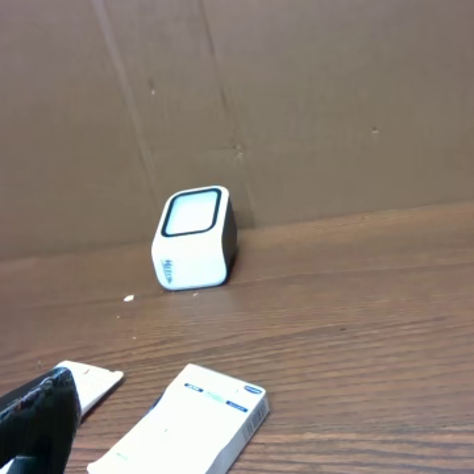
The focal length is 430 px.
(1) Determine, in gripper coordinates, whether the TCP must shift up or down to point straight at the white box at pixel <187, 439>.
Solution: down
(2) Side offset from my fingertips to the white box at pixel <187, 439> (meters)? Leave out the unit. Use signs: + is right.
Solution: -0.065
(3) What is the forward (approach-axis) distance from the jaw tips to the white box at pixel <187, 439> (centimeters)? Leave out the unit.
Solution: 13.3
